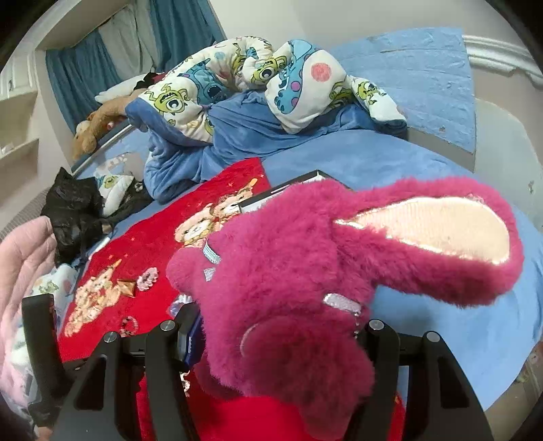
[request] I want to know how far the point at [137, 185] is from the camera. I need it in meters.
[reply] 1.030 meters.
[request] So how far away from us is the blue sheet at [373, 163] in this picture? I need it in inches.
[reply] It's roughly 18.5 inches from the lens.
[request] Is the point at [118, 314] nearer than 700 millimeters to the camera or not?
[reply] Yep.
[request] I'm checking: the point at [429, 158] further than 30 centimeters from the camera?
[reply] Yep.
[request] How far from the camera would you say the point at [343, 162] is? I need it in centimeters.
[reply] Maybe 52.7 centimeters.
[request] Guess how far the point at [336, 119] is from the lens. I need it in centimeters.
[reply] 72.0 centimeters from the camera.
